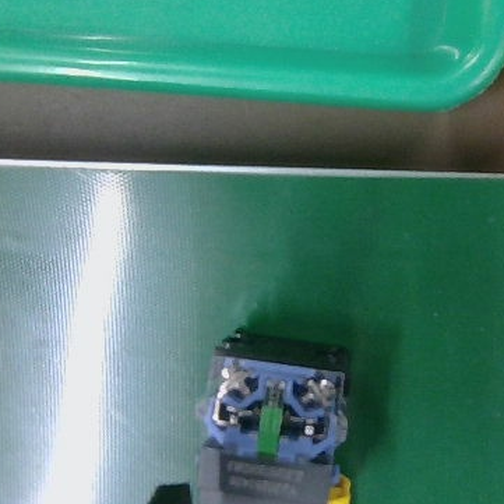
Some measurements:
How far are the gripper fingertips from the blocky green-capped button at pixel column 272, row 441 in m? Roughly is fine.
0.03 metres.

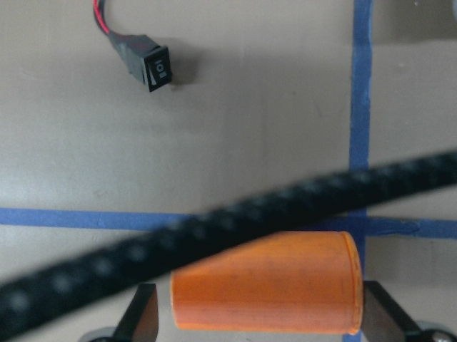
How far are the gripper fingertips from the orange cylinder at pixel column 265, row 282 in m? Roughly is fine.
0.02 metres.

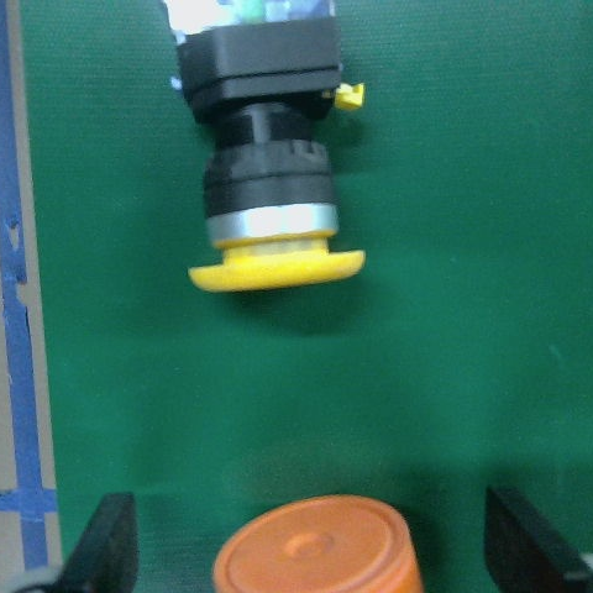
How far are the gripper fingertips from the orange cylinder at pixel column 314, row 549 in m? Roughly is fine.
0.03 metres.

